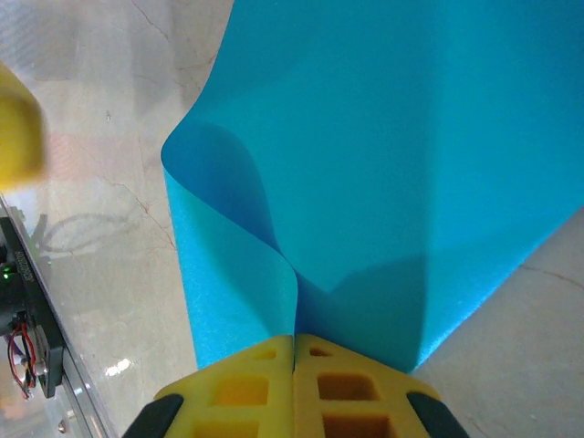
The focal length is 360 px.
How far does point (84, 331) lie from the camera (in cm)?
23.5

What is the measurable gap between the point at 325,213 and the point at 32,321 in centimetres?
32.9

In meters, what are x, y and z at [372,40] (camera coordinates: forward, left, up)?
(0.070, -0.017, 0.035)

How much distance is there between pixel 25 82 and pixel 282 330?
0.296m

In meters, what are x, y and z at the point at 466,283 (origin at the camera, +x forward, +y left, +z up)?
(0.064, -0.032, -0.011)

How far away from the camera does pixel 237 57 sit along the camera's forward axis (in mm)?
99

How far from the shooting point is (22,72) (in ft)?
0.897

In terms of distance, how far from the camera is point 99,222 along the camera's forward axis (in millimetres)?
193

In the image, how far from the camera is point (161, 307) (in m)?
0.152

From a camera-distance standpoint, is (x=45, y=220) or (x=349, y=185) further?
(x=45, y=220)

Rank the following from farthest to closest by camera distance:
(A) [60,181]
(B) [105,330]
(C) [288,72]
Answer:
(A) [60,181]
(B) [105,330]
(C) [288,72]

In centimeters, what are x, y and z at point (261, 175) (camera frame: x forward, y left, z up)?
(9.7, 0.7, 1.2)

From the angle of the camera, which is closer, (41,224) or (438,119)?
(438,119)

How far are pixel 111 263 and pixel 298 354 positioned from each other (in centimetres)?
14.3

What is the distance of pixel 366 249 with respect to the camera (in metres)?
0.076

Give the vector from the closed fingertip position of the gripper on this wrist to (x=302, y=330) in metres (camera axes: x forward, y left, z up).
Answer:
(-0.003, -0.002, 0.007)

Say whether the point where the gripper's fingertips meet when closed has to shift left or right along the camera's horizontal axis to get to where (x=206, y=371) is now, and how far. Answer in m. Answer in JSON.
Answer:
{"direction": "left", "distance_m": 0.018}

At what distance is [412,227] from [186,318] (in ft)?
0.330

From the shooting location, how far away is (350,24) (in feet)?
0.240

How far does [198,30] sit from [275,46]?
0.039 metres

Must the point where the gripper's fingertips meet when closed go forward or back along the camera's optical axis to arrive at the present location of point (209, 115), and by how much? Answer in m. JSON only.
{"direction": "forward", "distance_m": 0.017}

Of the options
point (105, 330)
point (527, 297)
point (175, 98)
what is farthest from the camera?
point (105, 330)

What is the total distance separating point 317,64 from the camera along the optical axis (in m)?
0.080

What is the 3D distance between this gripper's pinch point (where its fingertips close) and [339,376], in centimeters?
2.4

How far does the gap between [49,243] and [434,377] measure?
0.293 metres

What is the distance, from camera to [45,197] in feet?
0.873

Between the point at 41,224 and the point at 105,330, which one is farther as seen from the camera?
the point at 41,224
